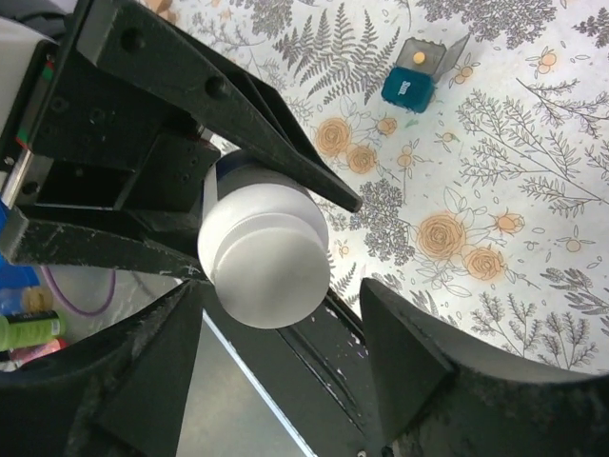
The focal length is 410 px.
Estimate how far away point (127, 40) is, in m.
0.13
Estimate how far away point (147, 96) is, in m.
0.16
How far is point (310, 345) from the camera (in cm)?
42.3
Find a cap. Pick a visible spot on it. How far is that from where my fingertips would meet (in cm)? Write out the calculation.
Where the fingertips would meet: at (280, 283), depth ≈ 14.9 cm
Cap: at (268, 276), depth ≈ 13.6 cm
Ahead = object depth - fingertip depth = 13.6 - 14.9 = -1.3 cm
Right of the fingertips ≈ -0.4 cm
Down from the fingertips ≈ -0.4 cm
Distance = sqrt(ahead^2 + right^2 + down^2) = sqrt((-1.3)^2 + (-0.4)^2 + (-0.4)^2) = 1.4 cm
